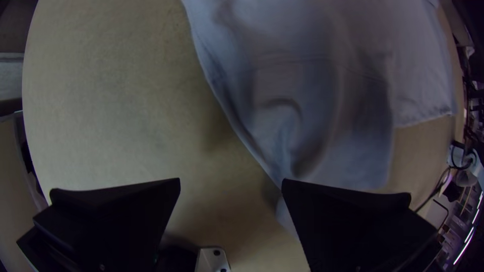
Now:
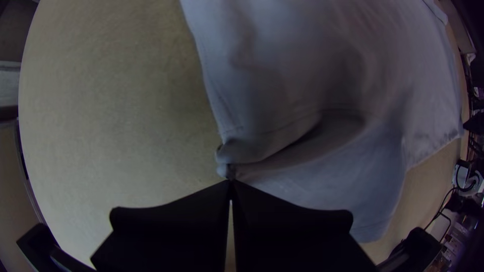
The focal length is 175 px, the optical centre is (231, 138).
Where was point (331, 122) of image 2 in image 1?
[306, 72]
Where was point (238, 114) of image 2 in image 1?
[219, 63]
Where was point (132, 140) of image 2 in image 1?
[130, 93]
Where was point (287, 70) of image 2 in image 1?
[261, 28]
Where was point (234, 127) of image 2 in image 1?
[216, 73]
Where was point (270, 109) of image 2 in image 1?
[247, 58]
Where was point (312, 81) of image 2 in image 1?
[285, 37]
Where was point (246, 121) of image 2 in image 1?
[226, 67]
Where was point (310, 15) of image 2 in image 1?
out of view
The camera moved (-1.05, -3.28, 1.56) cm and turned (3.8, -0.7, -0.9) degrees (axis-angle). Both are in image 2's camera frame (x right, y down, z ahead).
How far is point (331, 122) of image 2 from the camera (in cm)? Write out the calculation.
Same point in image 1: (306, 72)
Lens distortion: too large to triangulate
Depth ≈ 11.4 cm
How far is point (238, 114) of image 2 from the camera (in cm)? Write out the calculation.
Same point in image 1: (219, 63)
Lens distortion: too large to triangulate
Depth ≈ 10.8 cm
